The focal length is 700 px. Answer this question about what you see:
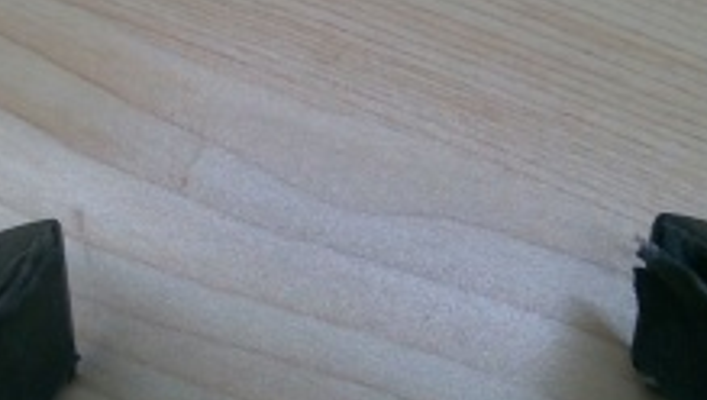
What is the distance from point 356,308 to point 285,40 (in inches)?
2.11

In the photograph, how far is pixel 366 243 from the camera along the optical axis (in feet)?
0.363

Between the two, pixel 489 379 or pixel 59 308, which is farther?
pixel 489 379

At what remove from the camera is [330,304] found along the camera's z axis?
10.5cm

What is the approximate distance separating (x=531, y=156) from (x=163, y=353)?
2.67 inches

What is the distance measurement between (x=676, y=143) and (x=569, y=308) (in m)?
0.038

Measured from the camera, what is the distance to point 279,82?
125mm

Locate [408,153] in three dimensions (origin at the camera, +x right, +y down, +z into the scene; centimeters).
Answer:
(0.9, -0.8, 11.9)

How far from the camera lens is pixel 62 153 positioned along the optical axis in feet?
0.375

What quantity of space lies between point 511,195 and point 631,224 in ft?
0.063

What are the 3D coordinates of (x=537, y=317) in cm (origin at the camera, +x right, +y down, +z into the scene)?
(2.7, 1.7, 10.7)

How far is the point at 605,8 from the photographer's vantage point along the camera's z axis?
0.139 m

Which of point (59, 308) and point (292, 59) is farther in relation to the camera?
point (292, 59)

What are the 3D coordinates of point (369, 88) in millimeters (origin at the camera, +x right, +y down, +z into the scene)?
(3, -20, 126)

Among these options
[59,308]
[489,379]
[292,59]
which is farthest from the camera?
[292,59]

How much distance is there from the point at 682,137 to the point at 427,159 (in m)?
0.045

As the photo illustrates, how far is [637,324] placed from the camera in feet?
0.338

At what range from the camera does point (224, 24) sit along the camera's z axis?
0.130m

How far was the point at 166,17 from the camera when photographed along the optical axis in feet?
0.428

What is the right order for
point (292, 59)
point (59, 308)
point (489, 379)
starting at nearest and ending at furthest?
1. point (59, 308)
2. point (489, 379)
3. point (292, 59)

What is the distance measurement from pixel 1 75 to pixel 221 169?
0.148 ft

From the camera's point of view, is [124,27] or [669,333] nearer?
[669,333]

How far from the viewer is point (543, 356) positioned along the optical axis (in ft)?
0.341
